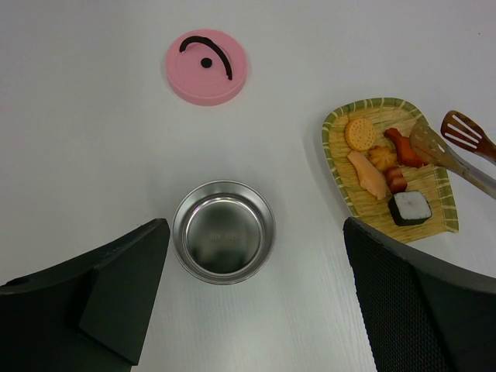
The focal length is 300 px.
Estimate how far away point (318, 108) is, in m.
0.464
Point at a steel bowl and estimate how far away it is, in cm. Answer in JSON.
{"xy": [225, 224], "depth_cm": 39.2}
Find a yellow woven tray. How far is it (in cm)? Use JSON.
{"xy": [388, 112], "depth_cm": 44.7}
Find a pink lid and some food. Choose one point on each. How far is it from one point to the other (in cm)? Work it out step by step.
Pink lid: pixel (205, 61), depth ≈ 44.6 cm
Food: pixel (370, 178), depth ≈ 41.7 cm
Gap in the image plane ≈ 29.0 cm
Depth gap = 44.6 - 41.7 = 2.9 cm
Straight-line distance = √(gap in the image plane² + depth gap²) = √(29.0² + 2.9²) = 29.1 cm
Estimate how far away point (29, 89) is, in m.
0.430
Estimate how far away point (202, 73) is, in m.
0.443
